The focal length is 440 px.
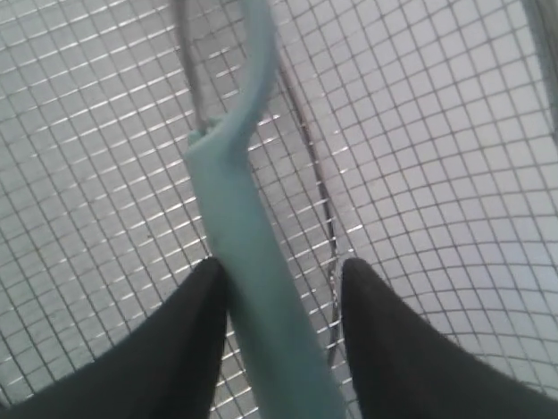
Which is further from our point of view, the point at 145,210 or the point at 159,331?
the point at 145,210

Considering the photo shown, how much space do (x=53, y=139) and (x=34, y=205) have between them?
0.038 metres

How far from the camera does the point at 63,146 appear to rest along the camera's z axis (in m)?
0.249

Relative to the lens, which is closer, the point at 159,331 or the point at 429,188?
the point at 159,331

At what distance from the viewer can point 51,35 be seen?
0.243 meters

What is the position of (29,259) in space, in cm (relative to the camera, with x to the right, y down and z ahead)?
(-13.9, 2.8, 24.9)

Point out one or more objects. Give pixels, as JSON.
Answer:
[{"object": "peeler handle", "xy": [254, 262]}]

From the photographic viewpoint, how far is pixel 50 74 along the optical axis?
245mm

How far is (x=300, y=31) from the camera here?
258 mm

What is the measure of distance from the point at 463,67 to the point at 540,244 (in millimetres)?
115

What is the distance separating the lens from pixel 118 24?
0.247m

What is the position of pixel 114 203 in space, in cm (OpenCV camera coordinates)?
(-9.5, -0.4, 25.5)

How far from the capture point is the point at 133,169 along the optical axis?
0.256m

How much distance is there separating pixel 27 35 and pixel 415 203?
24.1 centimetres

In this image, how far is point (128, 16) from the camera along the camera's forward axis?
24.8 cm

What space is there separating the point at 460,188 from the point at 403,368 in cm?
21.6

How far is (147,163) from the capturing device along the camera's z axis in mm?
257

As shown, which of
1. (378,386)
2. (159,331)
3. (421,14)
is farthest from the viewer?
(421,14)
